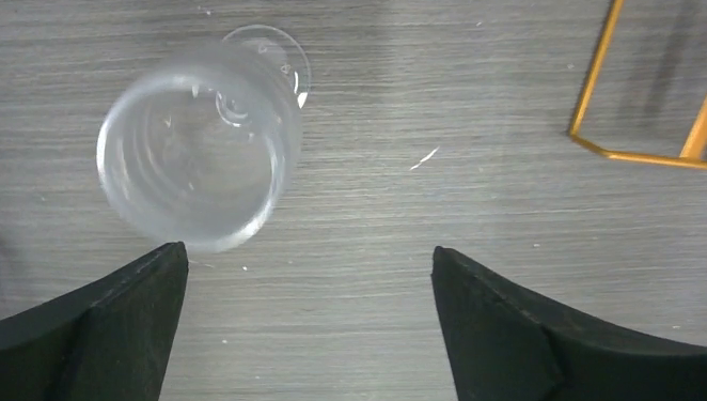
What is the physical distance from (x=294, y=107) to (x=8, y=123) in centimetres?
20.3

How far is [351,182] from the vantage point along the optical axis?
1.103 ft

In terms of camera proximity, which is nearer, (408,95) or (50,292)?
(408,95)

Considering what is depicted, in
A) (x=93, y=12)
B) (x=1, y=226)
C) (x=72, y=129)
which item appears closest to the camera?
(x=93, y=12)

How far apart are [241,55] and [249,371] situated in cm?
26.3

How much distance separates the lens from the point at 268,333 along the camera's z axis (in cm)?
38.0

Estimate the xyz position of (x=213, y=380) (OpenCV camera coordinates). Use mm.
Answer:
(-123, 157, 395)

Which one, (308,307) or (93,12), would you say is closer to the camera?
(93,12)

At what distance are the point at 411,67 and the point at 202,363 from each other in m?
0.294

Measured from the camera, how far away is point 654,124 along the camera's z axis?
335 mm

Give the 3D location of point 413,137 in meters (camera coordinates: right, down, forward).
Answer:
(0.041, -0.044, 0.327)

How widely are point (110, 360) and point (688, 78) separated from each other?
0.378m

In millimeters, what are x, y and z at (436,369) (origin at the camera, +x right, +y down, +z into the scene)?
(70, 145, 404)

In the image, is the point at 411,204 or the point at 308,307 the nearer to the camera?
the point at 411,204

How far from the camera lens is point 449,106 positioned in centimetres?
32.1

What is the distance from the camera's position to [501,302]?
0.098 meters

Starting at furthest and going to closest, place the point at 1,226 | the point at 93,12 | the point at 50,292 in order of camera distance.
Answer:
the point at 50,292
the point at 1,226
the point at 93,12

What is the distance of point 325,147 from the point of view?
0.325 meters

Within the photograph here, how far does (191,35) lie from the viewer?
292 millimetres

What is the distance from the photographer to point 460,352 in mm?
123

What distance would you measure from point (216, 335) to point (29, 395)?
0.332 meters

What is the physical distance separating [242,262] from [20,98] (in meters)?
0.194

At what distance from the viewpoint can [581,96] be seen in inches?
12.71
